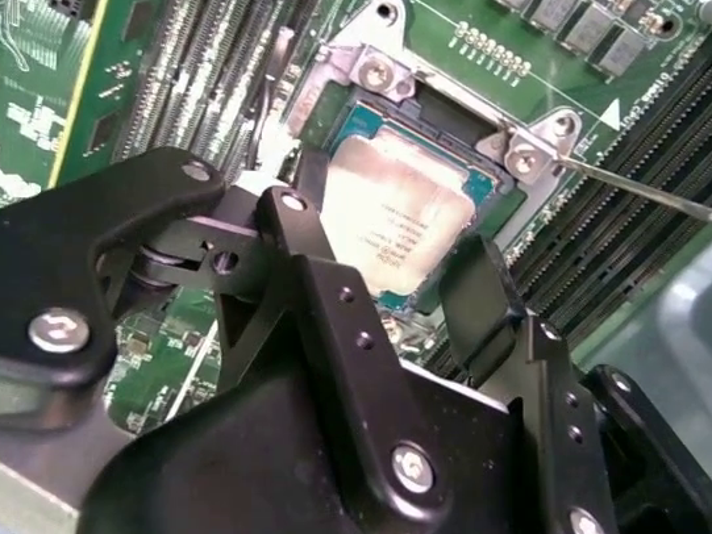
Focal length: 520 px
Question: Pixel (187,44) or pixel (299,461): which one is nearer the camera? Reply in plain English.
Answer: Of pixel (187,44) and pixel (299,461), the lower depth value goes to pixel (299,461).

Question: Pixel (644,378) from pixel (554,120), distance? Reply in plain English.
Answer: distance from pixel (644,378) to pixel (554,120) is roughly 8.5 centimeters

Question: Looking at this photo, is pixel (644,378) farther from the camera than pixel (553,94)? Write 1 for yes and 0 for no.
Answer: 1

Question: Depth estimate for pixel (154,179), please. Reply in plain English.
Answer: Looking through the camera, pixel (154,179) is about 9.9 centimeters away.

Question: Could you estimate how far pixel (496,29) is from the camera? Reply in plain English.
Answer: The image puts pixel (496,29) at a depth of 12.8 centimeters.

